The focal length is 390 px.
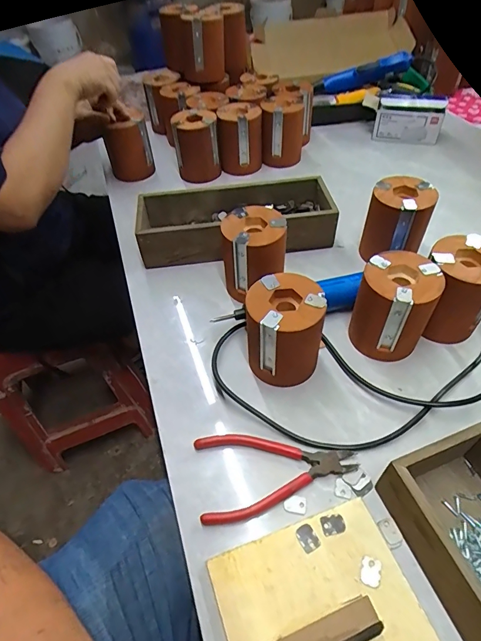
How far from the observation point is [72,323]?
2.754 feet

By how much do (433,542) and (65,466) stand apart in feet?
3.555

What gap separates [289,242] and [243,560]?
38.7 centimetres

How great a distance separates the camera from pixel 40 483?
3.703ft

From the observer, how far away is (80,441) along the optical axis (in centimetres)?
107.1

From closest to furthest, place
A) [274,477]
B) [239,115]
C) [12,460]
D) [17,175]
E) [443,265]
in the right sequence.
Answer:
1. [274,477]
2. [443,265]
3. [17,175]
4. [239,115]
5. [12,460]

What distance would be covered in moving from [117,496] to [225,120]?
57.9 cm

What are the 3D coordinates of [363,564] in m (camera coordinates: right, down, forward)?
(0.099, 0.197, 0.317)

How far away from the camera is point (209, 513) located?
0.347 metres

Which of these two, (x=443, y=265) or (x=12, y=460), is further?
(x=12, y=460)

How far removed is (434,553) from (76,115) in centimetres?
67.9

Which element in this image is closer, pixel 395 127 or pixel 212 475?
pixel 212 475

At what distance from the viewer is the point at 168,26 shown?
69.4cm

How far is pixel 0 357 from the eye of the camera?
81.9 cm

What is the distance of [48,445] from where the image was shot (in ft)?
3.392

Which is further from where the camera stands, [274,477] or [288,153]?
[288,153]

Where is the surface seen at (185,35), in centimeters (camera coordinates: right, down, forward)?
(-9.4, -48.3, 66.6)

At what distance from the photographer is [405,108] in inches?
28.82

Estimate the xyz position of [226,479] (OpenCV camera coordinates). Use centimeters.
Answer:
(-1.3, 15.0, 37.2)

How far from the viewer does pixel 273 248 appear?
0.458m

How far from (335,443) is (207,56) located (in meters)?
0.692

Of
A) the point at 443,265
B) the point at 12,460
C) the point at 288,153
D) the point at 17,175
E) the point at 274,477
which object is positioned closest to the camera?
the point at 274,477

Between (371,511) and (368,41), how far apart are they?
0.988 m
